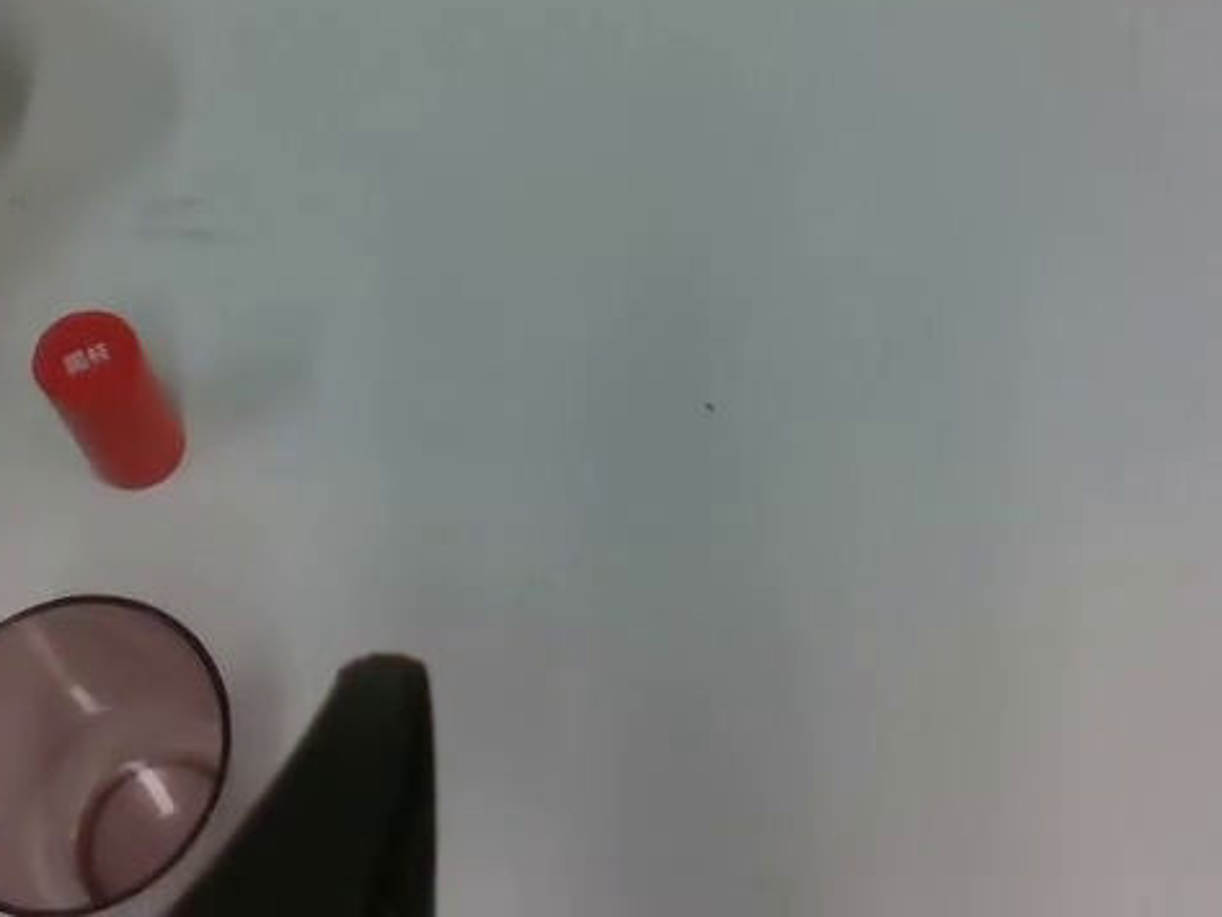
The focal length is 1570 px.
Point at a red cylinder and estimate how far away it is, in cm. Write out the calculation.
Location: (104, 396)
Endpoints: (68, 425), (156, 375)
Apparent span = √((156 − 68)² + (425 − 375)²) = 101 px
Physical span ≈ 2.7 cm
Depth = focal length × physical span ÷ apparent span = 1570 × 2.7 ÷ 101 = 42.0 cm
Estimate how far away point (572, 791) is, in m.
0.43
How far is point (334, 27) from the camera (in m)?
0.57
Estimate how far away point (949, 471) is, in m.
0.48
